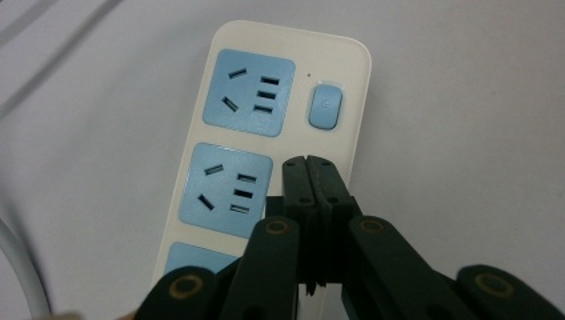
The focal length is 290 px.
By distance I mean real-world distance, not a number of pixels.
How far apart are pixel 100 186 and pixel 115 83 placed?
0.059m

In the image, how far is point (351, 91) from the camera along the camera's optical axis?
0.127m

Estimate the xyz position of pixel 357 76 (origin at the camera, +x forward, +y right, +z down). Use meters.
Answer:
(0.128, 0.033, -0.037)

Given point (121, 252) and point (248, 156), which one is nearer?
point (248, 156)

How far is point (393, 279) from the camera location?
54 mm

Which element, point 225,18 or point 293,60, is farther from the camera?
point 225,18

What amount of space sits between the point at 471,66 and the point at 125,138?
19.1 centimetres

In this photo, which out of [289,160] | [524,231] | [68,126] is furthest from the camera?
[68,126]

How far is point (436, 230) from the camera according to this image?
143mm

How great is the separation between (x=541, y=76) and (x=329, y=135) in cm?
12.0

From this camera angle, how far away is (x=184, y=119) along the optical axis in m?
0.160

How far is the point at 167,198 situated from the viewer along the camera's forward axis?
15.5cm

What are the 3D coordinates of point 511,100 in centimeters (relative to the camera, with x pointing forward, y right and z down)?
(14.8, 11.8, -3.1)

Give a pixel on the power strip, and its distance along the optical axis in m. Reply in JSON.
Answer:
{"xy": [267, 134], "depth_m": 0.127}

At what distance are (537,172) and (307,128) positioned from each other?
0.119 meters

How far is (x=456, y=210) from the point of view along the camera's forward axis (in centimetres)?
14.3

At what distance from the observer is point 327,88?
12.7 centimetres

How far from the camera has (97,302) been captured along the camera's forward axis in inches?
5.95
